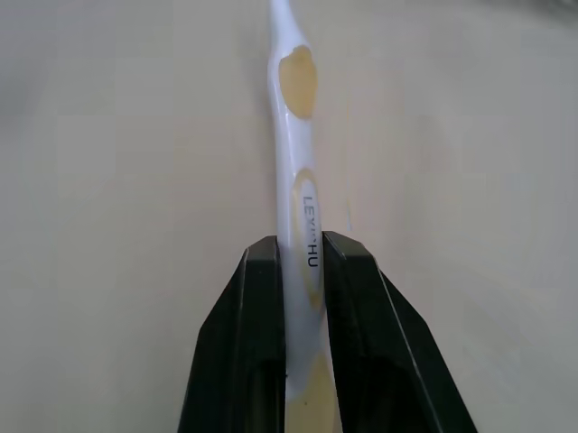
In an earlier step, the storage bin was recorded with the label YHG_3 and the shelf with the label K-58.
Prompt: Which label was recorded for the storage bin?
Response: YHG_3

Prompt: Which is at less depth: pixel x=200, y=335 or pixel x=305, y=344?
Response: Pixel x=200, y=335.

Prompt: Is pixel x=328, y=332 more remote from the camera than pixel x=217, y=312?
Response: Yes

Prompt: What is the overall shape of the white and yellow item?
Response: It is long and slender.

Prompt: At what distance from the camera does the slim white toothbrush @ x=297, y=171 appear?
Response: 97 mm or so.

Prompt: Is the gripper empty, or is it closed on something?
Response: Closed on something

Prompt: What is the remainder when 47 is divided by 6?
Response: Five

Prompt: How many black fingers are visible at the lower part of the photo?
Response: Two black fingers are visible.

